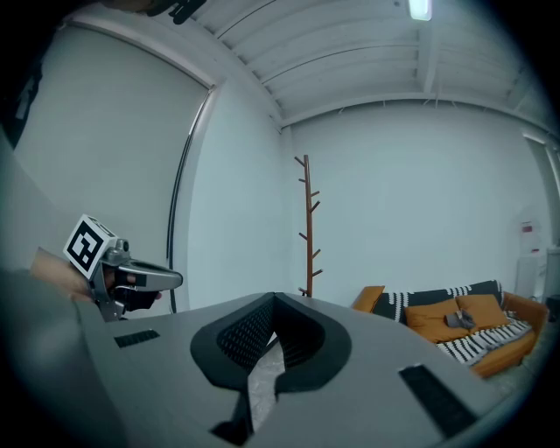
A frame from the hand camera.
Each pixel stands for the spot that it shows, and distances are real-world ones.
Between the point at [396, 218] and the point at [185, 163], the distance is 121 cm.
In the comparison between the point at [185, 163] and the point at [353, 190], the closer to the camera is the point at [185, 163].
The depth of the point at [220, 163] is 60 cm.
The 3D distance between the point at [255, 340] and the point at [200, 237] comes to 56 cm.
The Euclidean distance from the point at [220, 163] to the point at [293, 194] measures 55 cm.
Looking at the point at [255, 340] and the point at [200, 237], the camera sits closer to the point at [255, 340].
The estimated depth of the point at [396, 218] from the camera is 65 cm.
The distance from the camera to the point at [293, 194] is 97 cm.
